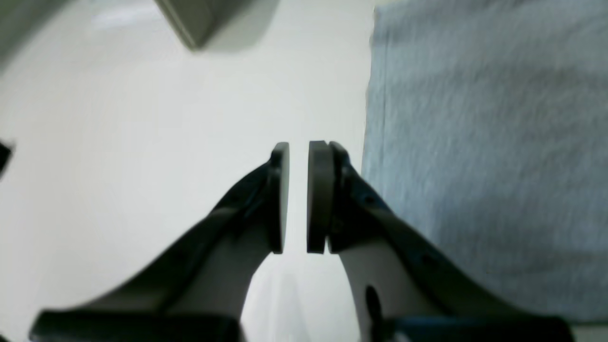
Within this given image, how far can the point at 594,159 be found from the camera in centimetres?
18.3

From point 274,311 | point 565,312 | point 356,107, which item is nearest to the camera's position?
point 565,312

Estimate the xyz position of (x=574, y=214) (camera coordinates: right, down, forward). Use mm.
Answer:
(175, 27, 168)

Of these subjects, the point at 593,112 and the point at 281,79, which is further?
the point at 281,79

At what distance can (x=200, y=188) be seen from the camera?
0.948 feet

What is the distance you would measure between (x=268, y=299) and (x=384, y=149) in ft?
0.542

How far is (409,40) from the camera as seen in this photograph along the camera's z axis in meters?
0.318

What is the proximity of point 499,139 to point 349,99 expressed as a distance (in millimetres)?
151

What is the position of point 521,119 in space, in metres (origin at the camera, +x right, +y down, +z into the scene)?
(0.181, -0.046, 0.217)

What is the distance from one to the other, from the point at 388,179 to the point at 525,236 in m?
0.100

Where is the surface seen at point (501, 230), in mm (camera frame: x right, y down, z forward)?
(132, 39, 176)

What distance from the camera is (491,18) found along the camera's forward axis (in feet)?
0.959

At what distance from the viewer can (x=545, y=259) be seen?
0.525 feet

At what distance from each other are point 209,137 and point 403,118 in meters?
0.238

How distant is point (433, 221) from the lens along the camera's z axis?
0.194m

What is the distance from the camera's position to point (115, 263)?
268 mm

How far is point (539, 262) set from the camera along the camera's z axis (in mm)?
160

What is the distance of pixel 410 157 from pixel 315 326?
0.158 metres

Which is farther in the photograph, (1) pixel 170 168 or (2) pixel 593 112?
(1) pixel 170 168

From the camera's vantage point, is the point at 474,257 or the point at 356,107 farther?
the point at 356,107

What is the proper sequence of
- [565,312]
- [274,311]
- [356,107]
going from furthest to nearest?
[356,107]
[274,311]
[565,312]

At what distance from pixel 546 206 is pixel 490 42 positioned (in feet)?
0.642

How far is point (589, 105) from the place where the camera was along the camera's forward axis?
0.677 ft
